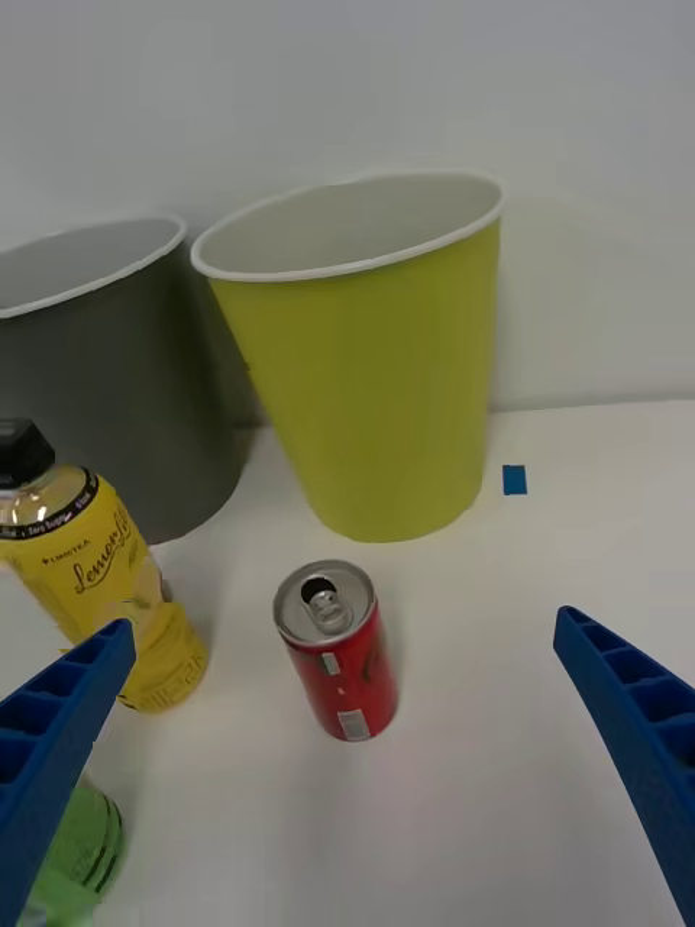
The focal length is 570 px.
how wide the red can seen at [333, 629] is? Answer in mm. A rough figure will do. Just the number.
47
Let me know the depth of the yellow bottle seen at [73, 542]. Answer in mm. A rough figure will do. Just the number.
280
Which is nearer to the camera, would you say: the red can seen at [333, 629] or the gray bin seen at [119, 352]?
red can
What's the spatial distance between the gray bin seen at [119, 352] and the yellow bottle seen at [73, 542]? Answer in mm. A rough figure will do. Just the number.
155
